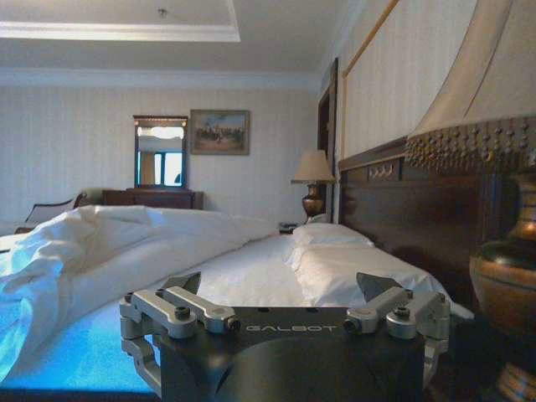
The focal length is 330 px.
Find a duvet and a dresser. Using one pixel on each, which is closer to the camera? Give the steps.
Duvet: pixel (94, 255), depth: about 117.2 cm
Dresser: pixel (157, 198), depth: about 400.2 cm
Comparison: 117.2 < 400.2
Closer: duvet
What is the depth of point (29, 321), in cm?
79.5
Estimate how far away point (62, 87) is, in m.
4.426
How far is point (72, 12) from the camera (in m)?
3.137
